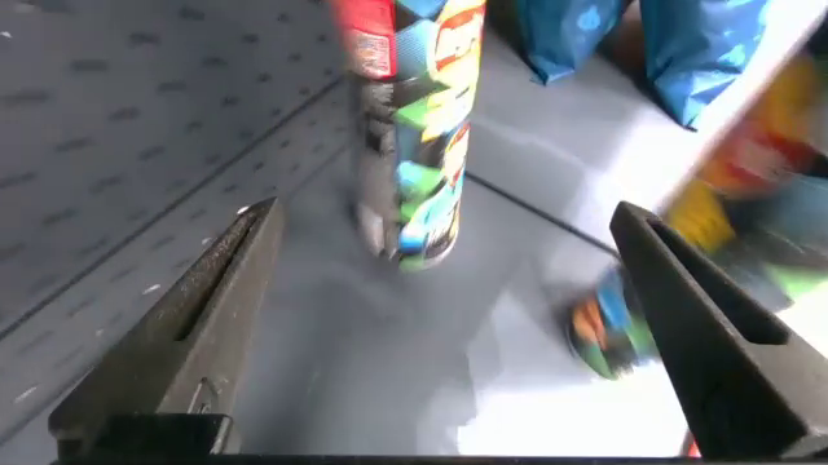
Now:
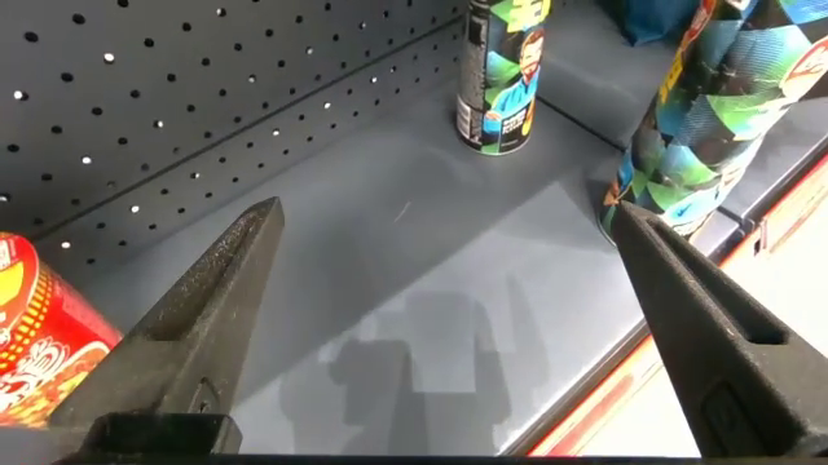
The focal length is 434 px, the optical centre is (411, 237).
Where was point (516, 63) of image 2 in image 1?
[439, 169]
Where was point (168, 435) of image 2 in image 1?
on the gripper
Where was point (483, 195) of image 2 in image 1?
[417, 333]
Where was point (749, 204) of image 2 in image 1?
hidden
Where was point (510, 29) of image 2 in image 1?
[427, 134]
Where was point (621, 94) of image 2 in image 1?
[547, 149]
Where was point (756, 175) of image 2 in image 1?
hidden
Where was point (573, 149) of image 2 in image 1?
[513, 236]
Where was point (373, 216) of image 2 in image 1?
[267, 403]
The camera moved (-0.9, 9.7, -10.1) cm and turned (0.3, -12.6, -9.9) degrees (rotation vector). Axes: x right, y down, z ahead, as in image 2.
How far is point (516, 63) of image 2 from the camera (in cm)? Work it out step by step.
Match in image 1: (439, 169)
Lens distortion: small
Corrected for the turn = (439, 169) rotated by (-0.3, 12.6, 9.9) degrees = (549, 183)
Parallax in y = 183 - 63 = 120 px
Pixels from centre = 183 - 237 = -54 px
Depth = (focal length · move down - pixels from centre · move ahead) / parallax = (434 · 9.7 - (-54) · (-10.1)) / 120 = (4209.8 - 545.4) / 120 = 3664.4 / 120 = 30.5 cm
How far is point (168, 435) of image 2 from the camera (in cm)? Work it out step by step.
Match in image 1: it moves with the camera, so can't triangulate
Depth by eye ≈ 6.2 cm
